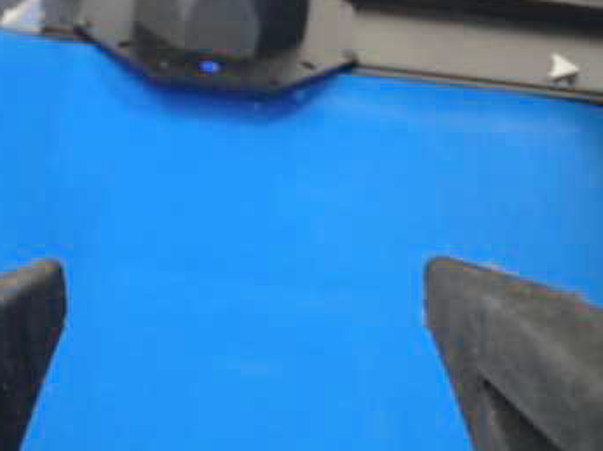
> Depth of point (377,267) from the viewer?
0.65 metres
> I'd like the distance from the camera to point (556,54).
0.88 metres
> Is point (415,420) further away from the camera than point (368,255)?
No
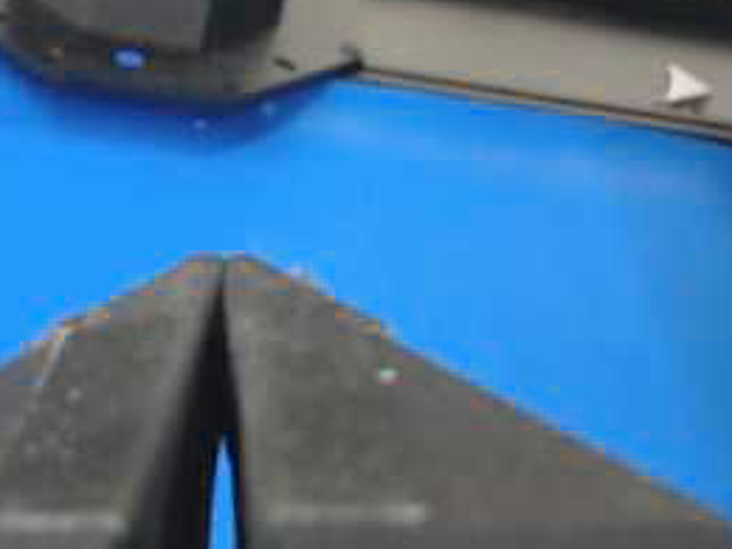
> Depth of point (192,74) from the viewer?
0.77 metres
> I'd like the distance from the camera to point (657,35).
0.93 metres
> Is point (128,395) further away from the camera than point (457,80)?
No
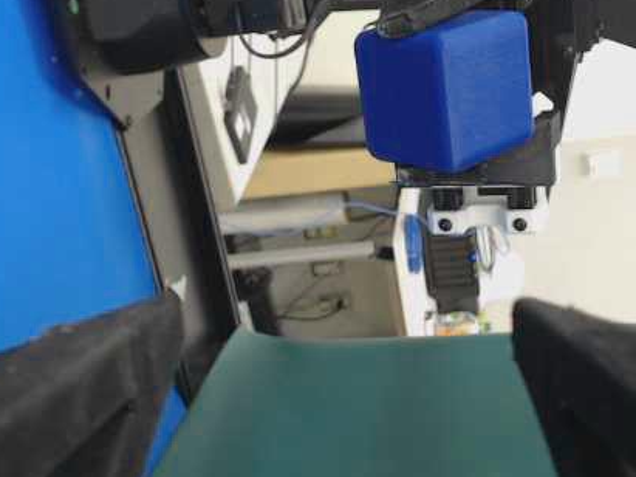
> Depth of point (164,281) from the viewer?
0.86 metres
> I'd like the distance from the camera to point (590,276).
3.21 metres
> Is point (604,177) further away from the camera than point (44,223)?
Yes
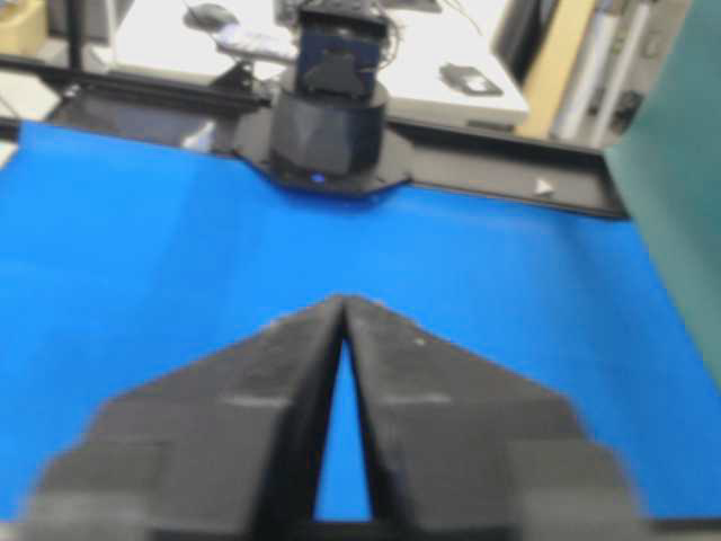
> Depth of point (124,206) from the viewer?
0.68 metres
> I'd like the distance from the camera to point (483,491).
0.08 metres
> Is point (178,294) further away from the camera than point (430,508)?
Yes
